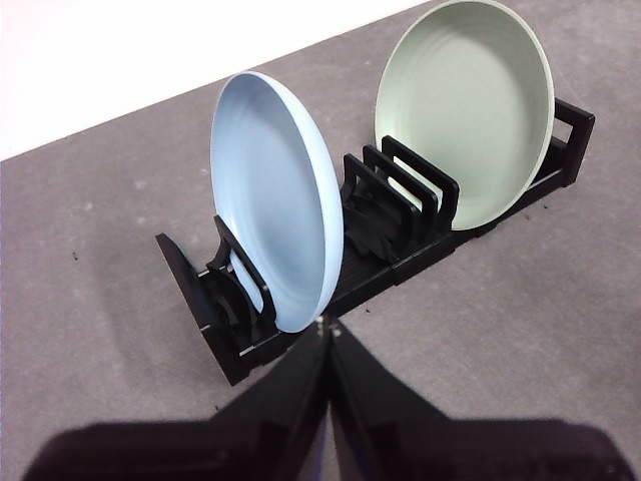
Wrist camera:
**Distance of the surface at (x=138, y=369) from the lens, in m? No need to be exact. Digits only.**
0.39

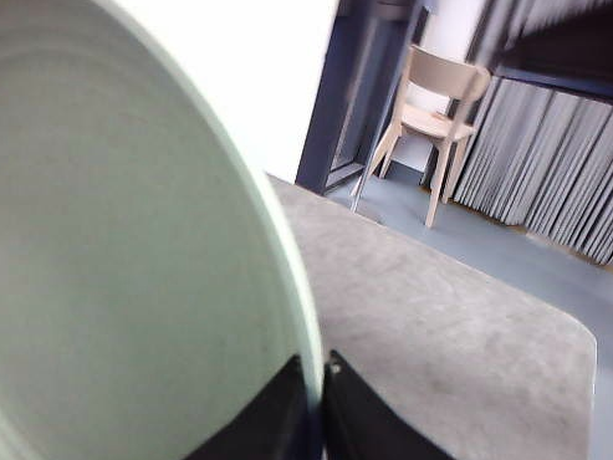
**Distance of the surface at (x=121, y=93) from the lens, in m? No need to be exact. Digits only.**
0.14

